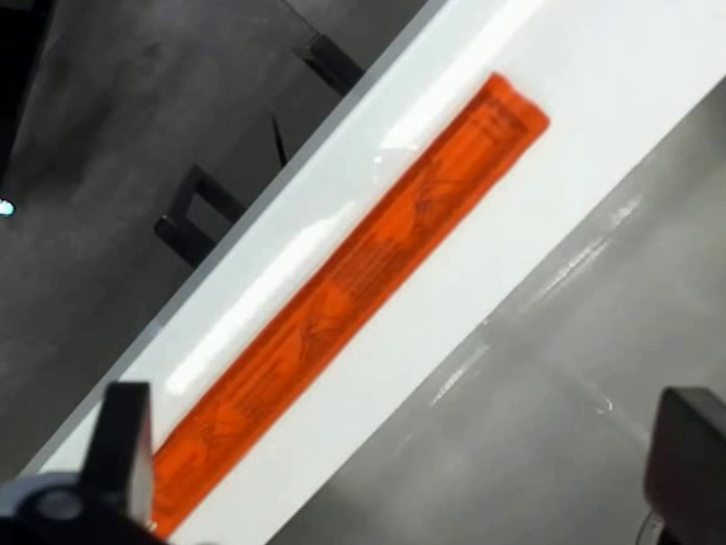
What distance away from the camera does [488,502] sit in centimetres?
55.6

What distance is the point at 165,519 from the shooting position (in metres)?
0.34

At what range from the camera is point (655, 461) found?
0.17 metres

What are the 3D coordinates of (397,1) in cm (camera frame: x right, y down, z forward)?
(3.6, -32.2, 115.2)

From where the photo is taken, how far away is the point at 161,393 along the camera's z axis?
33.3 cm

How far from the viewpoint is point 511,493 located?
0.56 m

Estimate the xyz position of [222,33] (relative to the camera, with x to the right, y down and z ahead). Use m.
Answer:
(-0.172, -0.289, 1.133)

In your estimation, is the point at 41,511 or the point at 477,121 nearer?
the point at 41,511

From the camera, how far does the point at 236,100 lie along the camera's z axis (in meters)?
1.16

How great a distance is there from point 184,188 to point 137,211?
0.67 m

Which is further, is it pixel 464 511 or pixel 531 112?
pixel 464 511

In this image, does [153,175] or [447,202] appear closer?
[447,202]

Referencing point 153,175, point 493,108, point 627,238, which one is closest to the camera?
point 493,108

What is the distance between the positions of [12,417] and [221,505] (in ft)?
3.22

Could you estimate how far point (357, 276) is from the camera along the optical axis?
32.7 cm

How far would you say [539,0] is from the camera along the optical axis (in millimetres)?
318

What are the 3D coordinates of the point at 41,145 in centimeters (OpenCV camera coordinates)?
(-40.4, -16.2, 113.6)

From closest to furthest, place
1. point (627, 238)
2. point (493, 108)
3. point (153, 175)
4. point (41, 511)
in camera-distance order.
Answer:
point (41, 511), point (493, 108), point (627, 238), point (153, 175)

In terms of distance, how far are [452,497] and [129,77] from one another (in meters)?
0.77

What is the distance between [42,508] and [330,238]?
22.3 centimetres

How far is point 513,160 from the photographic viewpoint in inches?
12.74

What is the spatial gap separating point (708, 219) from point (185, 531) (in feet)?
1.10

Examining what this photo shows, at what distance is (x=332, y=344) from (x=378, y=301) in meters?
0.02
